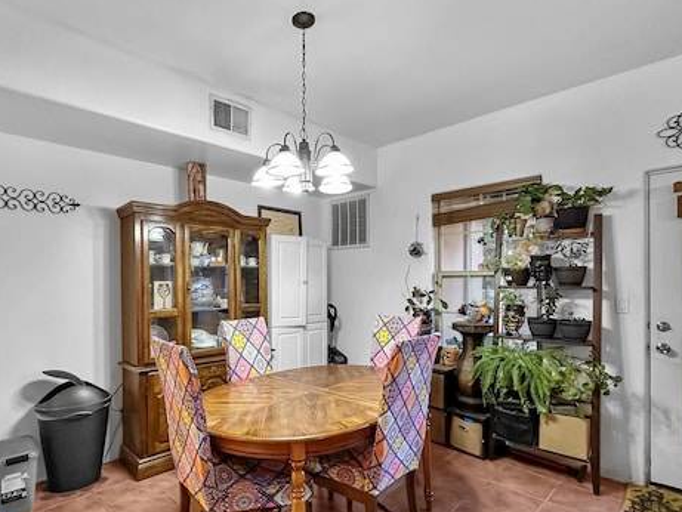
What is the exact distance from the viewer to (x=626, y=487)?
2771 mm

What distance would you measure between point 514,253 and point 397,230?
123 cm

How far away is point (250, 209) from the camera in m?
3.89

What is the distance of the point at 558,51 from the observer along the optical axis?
9.07 ft

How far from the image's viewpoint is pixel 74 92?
2.17 meters

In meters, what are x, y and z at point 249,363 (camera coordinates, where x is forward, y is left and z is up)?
(2.55, 0.63, -0.73)

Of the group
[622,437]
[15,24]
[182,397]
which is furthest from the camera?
[622,437]

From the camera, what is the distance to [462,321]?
140 inches

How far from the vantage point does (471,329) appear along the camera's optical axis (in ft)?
10.6

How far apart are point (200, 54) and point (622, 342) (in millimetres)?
3413

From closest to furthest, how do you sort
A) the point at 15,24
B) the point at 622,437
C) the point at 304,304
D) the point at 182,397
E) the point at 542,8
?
the point at 182,397
the point at 15,24
the point at 542,8
the point at 622,437
the point at 304,304

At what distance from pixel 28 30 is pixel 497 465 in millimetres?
4067

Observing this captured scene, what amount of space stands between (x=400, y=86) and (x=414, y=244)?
145 cm

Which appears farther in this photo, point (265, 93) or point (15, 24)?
point (265, 93)

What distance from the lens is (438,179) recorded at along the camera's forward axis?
12.8 feet

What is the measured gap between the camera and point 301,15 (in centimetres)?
220

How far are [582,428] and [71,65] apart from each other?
12.7 feet

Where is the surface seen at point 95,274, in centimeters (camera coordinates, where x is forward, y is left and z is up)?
(279, 189, -14)

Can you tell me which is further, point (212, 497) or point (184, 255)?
point (184, 255)

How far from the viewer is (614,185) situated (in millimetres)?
3068

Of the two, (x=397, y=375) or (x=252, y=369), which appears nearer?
(x=397, y=375)

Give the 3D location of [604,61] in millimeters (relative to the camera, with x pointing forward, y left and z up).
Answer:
(2926, -1681, 1246)

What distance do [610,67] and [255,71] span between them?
7.82 ft
